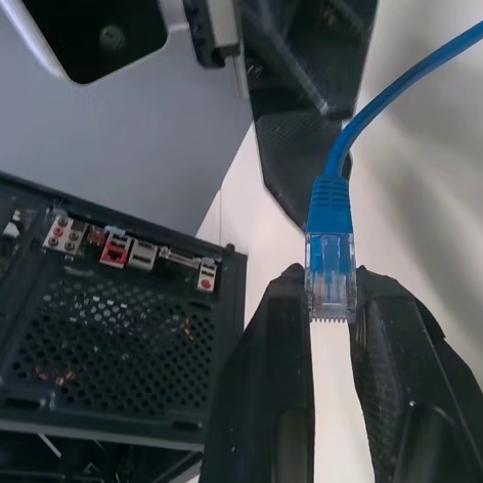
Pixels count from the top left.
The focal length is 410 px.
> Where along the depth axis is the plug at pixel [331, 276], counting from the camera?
The camera is 86 millimeters from the plug at pixel [331, 276].
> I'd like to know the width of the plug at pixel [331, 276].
It measures about 10 millimeters.
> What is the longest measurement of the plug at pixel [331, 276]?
Maybe 31 millimeters.
